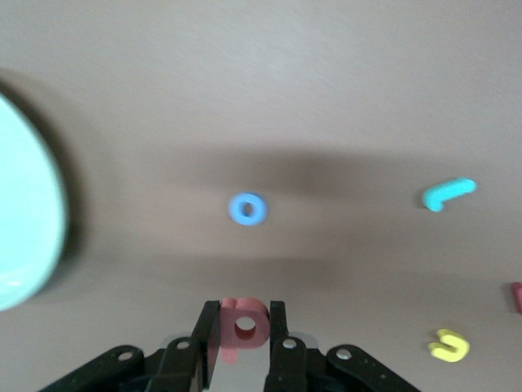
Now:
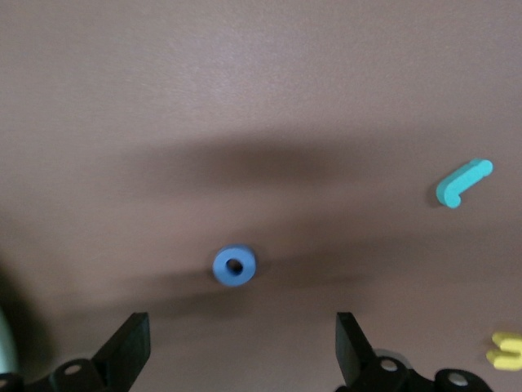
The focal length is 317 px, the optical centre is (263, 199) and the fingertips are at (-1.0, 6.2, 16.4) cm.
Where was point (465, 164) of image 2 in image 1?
[452, 179]
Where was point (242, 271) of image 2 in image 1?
[251, 215]
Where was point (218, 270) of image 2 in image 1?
[232, 206]
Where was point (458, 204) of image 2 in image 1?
[439, 209]
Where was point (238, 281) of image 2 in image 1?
[246, 221]
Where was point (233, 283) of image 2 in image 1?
[241, 222]
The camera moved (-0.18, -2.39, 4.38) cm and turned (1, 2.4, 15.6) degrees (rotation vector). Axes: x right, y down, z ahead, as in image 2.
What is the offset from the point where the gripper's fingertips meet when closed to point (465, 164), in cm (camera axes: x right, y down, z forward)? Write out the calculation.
Match in image 1: (452, 179)
Lens distortion: small
Corrected for the turn = (452, 179) rotated by (-1, -2.4, -15.6) degrees = (423, 138)
Parallax in x = 423 − 465 = -42 px
Pixels from centre = 423 − 263 = 160 px
Depth = (focal length × move right − pixels from centre × move ahead) / parallax = (317 × (-0.18) − 160 × 4.38) / (-42) = (-57.06 − 700.8) / (-42) = -757.86 / (-42) = 18.0 cm
Right of the camera = (x − centre x) × depth / focal length = (465 − 263) × 18.0 / 317 = 11.5 cm
Down from the camera = (y − centre y) × depth / focal length = (164 − 199) × 18.0 / 317 = -2.0 cm
Offset = (right, down, depth) − fingertips = (11.5, -2.0, 18.0) − (-1.0, 6.2, 16.4) = (12.5, -8.2, 1.6) cm
Would closing now pinch that exact spot? no
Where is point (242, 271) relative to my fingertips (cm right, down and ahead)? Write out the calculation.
Match in image 1: (251, 215)
Lens distortion: small
Corrected for the turn = (251, 215) rotated by (-1, -2.4, -15.6) degrees = (243, 225)
Parallax in y = 225 − 271 = -46 px
Pixels from centre = 225 − 199 = 26 px
Depth = (focal length × move down − pixels from centre × move ahead) / parallax = (317 × (-2.39) − 26 × 4.38) / (-46) = (-757.63 − 113.88) / (-46) = -871.51 / (-46) = 18.9 cm
Right of the camera = (x − centre x) × depth / focal length = (242 − 263) × 18.9 / 317 = -1.3 cm
Down from the camera = (y − centre y) × depth / focal length = (271 − 199) × 18.9 / 317 = 4.3 cm
Offset = (right, down, depth) − fingertips = (-1.3, 4.3, 18.9) − (-1.0, 6.2, 16.4) = (-0.3, -1.9, 2.5) cm
Would closing now pinch that exact spot? no
